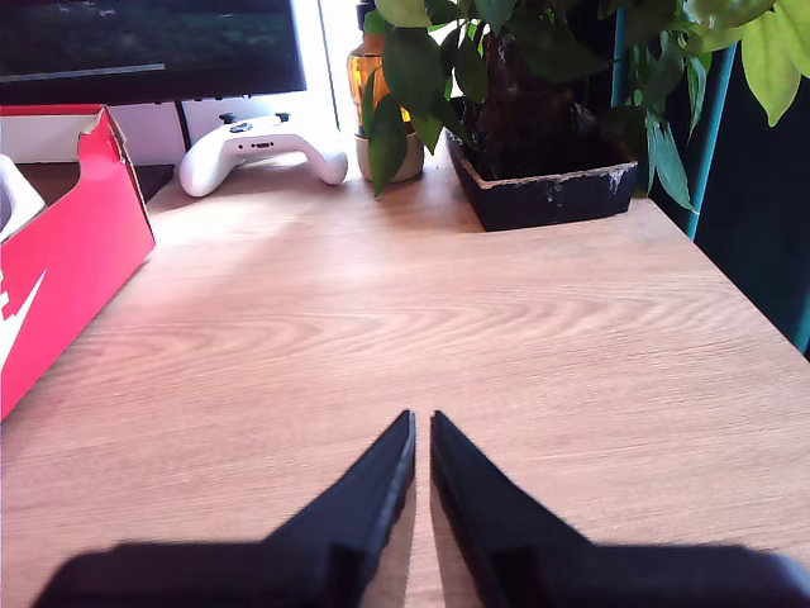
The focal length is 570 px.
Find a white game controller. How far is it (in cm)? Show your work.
Position in the image: (237, 142)
Edge pixels: (181, 161), (341, 146)
Size in the image = √((341 - 181)² + (161 - 146)²) = 161 px
Physical size ≈ 15.0 cm
Depth = focal length × physical size / size in the image = 570 × 15.0 / 161 = 53.1 cm
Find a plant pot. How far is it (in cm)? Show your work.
Position in the image: (595, 193)
Edge pixels: (460, 179), (630, 196)
Size in the image = √((630 - 460)² + (196 - 179)²) = 171 px
Physical size ≈ 13.2 cm
Depth = focal length × physical size / size in the image = 570 × 13.2 / 171 = 44.0 cm
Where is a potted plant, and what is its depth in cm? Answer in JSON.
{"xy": [538, 161], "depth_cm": 49.8}
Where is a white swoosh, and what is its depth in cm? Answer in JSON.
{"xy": [9, 326], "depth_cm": 31.3}
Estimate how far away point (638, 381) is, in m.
0.302
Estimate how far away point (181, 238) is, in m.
0.482
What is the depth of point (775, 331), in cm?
32.5
